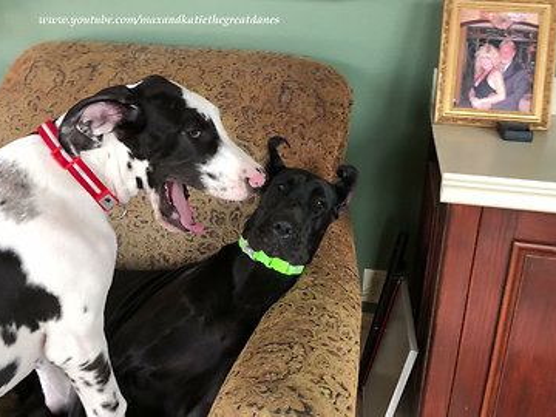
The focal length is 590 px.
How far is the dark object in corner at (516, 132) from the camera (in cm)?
152.4
